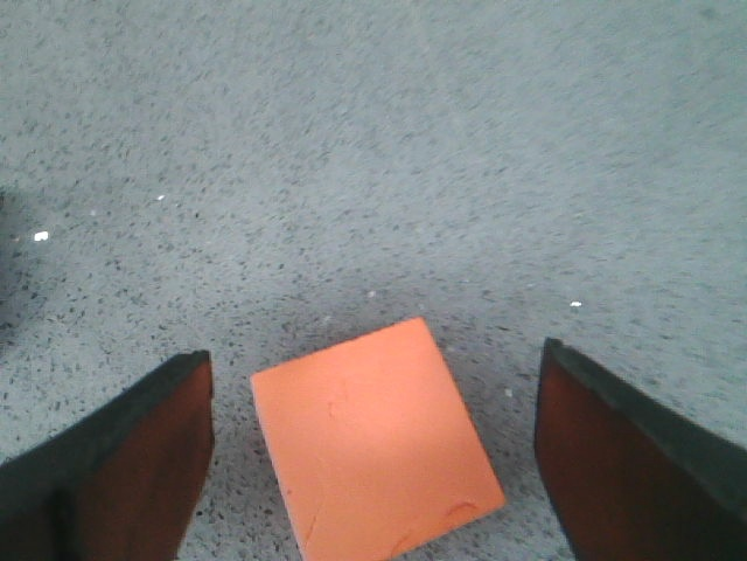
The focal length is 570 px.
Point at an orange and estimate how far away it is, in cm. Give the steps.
Position in the image: (374, 449)
Edge pixels: (278, 481), (469, 414)
Size in pixels = sqrt((469 - 278)^2 + (481 - 414)^2) = 202 px
Physical size ≈ 6.1 cm
Distance = focal length * physical size / size in pixels = 570 * 6.1 / 202 = 17.2 cm
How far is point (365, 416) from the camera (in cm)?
17.4
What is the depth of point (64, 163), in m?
0.268
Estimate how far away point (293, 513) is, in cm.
16.0
